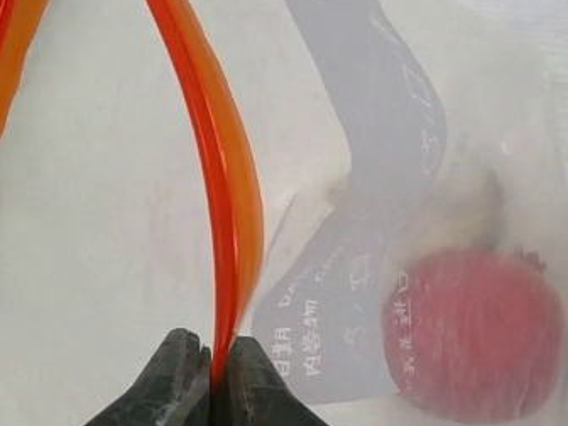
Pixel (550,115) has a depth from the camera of 355 mm.
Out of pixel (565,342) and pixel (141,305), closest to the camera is pixel (565,342).
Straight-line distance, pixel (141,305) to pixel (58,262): 65 mm.
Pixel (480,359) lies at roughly 331 mm from the camera.
